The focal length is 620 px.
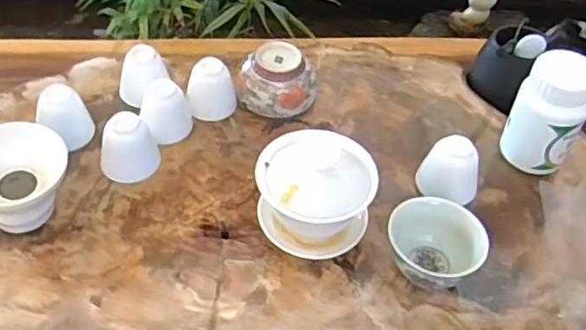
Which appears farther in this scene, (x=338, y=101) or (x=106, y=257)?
(x=338, y=101)

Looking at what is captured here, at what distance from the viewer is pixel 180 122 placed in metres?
0.582

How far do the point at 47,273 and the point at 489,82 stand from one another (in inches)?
18.00

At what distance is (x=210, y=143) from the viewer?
0.582 meters

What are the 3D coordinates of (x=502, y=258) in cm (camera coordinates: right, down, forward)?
(16.9, 7.5, 51.9)

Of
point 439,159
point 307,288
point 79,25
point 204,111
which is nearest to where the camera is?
point 307,288

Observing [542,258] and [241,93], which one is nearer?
[542,258]

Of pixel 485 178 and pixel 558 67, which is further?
pixel 485 178

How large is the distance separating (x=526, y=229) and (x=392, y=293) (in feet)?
0.453

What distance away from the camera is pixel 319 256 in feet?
1.649

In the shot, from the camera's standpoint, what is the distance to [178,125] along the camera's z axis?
22.82 inches

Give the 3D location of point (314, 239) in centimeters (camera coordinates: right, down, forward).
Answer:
(1.7, 6.0, 50.7)

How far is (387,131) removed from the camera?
60.9 cm

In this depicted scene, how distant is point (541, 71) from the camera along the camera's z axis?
52.1 centimetres

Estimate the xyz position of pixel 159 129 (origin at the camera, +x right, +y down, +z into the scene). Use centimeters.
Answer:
(-12.4, -3.3, 56.4)

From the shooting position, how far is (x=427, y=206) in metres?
0.486

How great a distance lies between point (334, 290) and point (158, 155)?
0.201 meters

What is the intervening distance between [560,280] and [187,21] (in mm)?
548

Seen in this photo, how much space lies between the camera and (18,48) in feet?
2.375

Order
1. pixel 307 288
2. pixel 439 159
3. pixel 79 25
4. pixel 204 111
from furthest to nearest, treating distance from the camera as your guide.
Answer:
pixel 79 25
pixel 204 111
pixel 439 159
pixel 307 288

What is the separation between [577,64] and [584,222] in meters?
0.131

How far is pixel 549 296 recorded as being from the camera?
491mm

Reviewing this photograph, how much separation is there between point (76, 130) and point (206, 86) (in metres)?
0.127
